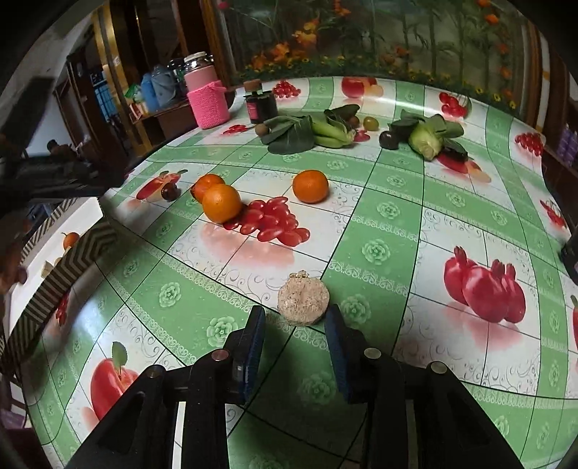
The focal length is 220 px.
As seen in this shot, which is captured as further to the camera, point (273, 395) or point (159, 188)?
point (159, 188)

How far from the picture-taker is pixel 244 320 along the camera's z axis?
0.440 feet

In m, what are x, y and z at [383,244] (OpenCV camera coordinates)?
(0.069, -0.009, 0.156)

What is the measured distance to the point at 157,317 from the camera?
141mm

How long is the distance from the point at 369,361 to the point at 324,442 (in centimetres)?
5.7

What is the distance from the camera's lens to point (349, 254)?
0.508 ft

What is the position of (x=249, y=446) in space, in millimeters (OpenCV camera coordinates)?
(-22, 100, 84)

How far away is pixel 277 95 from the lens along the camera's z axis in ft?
1.464

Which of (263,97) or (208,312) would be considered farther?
(263,97)

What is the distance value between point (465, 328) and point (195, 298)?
0.187 meters

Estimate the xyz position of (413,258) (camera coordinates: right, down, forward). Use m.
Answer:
(0.089, 0.001, 0.145)

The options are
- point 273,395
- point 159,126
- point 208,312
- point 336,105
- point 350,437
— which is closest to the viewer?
point 350,437

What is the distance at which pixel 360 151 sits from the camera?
251 millimetres

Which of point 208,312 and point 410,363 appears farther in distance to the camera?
point 208,312

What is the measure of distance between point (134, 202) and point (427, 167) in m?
0.398

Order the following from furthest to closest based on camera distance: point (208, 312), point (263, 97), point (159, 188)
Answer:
point (263, 97), point (159, 188), point (208, 312)

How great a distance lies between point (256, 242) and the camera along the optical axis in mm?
173

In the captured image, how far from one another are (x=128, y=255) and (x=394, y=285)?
0.809ft

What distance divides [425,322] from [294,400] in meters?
0.090

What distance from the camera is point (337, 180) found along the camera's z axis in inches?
8.40

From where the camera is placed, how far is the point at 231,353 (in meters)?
0.080

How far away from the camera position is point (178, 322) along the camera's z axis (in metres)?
0.137

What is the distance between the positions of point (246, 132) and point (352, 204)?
0.896 ft
